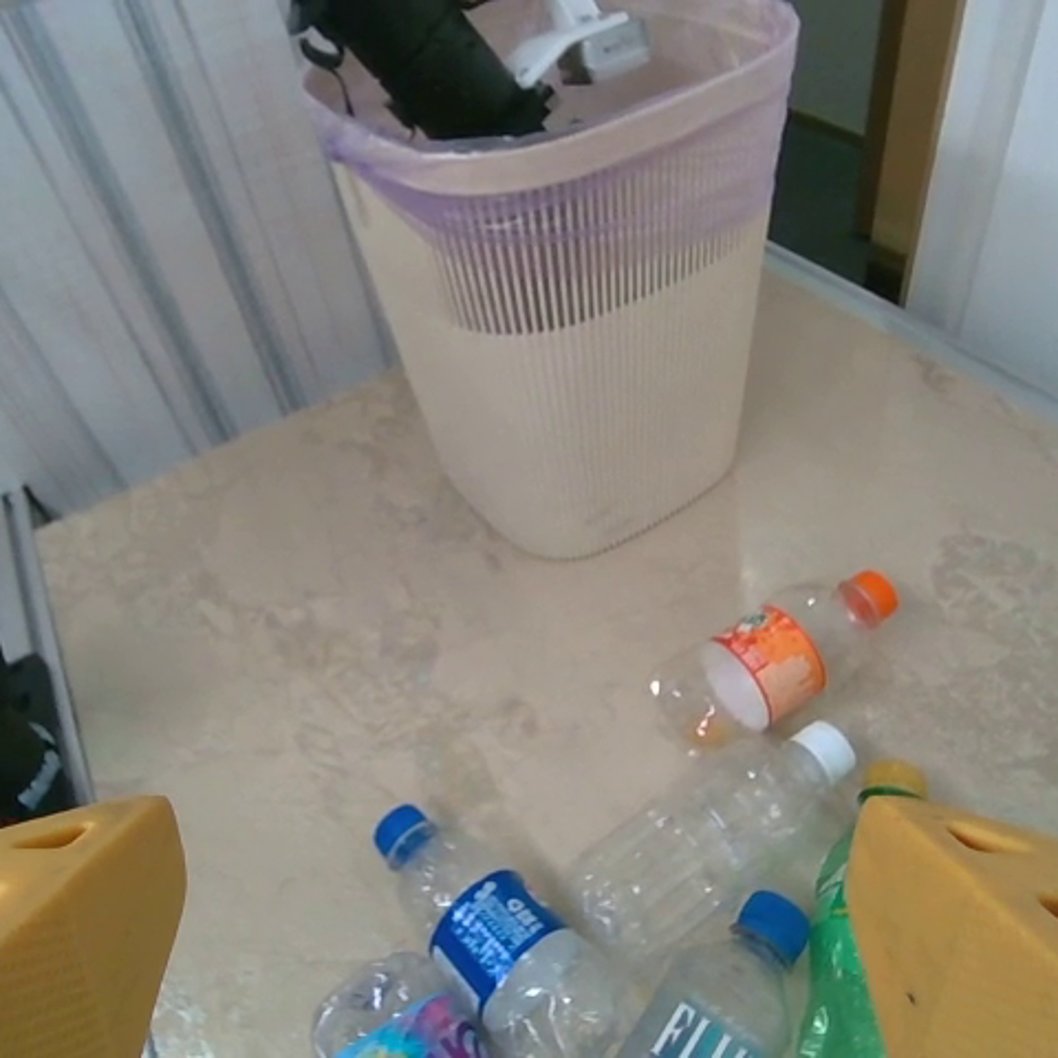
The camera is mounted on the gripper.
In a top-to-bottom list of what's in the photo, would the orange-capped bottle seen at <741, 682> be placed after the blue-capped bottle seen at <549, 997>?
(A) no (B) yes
A

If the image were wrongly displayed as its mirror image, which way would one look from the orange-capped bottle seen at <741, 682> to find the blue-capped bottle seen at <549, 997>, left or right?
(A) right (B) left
A

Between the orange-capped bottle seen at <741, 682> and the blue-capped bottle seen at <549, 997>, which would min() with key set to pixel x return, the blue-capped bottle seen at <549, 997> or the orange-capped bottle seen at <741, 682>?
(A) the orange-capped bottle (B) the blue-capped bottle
B

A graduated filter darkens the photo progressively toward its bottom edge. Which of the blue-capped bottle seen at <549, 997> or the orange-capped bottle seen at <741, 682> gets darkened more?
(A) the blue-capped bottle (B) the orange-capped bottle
A

